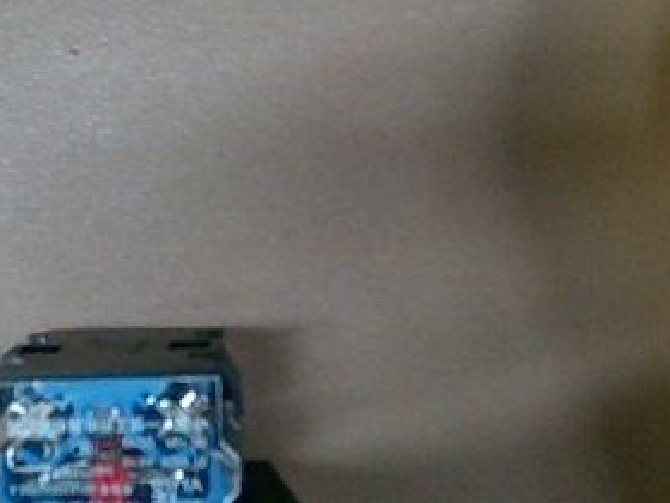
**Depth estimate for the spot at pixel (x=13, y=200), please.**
15.3 cm.

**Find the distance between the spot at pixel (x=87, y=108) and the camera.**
15.1 cm.

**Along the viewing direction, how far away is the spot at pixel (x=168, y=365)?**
13.6 cm.

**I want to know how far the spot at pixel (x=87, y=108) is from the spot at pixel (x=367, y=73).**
4.7 cm.

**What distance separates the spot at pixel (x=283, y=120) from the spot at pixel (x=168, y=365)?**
4.4 cm.

